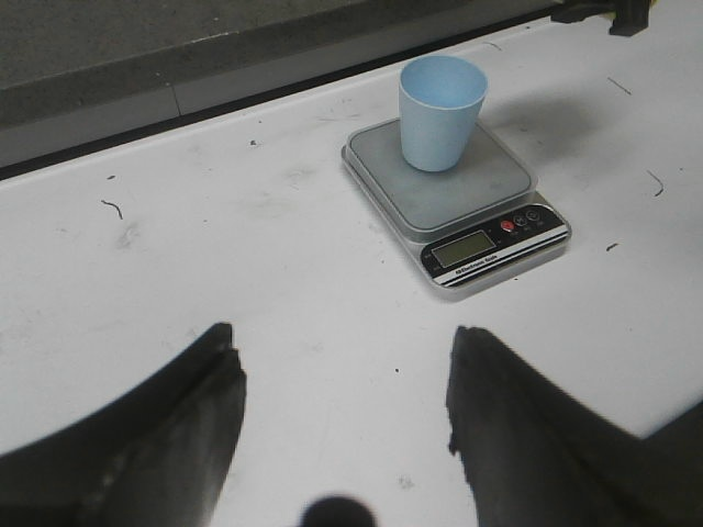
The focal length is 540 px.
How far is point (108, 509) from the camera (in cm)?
6.3
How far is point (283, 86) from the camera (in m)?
0.63
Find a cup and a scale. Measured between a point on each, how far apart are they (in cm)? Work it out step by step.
Cup: pixel (443, 88), depth ≈ 49.0 cm
Scale: pixel (472, 222), depth ≈ 48.0 cm
Offset across the image ≈ 12.4 cm
Depth offset = 49.0 - 48.0 = 1.0 cm
Total distance = √(offset across the image² + depth offset²) = √(12.4² + 1.0²) = 12.4 cm
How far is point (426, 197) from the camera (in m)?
0.48
